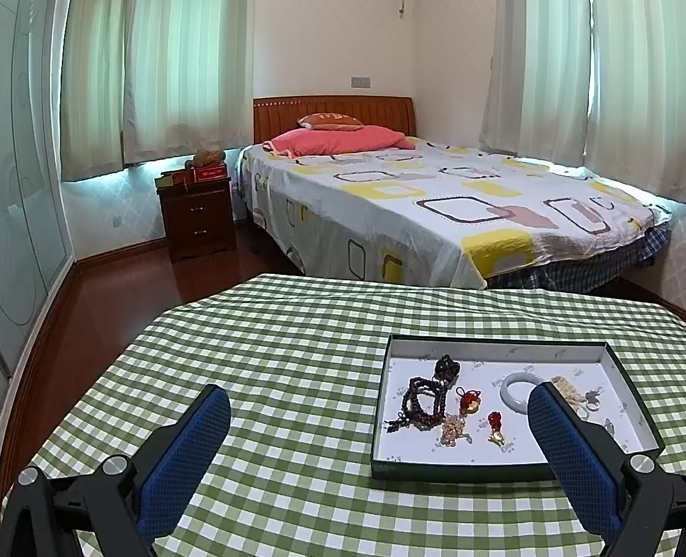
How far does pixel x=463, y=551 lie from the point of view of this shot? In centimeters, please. About 23.8 cm
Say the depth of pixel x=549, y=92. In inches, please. About 63.4 in
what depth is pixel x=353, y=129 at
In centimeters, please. About 228.1 cm
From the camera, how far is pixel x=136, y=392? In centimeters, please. About 43.7 cm
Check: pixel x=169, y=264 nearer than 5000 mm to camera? Yep
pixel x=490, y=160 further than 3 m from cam Nope
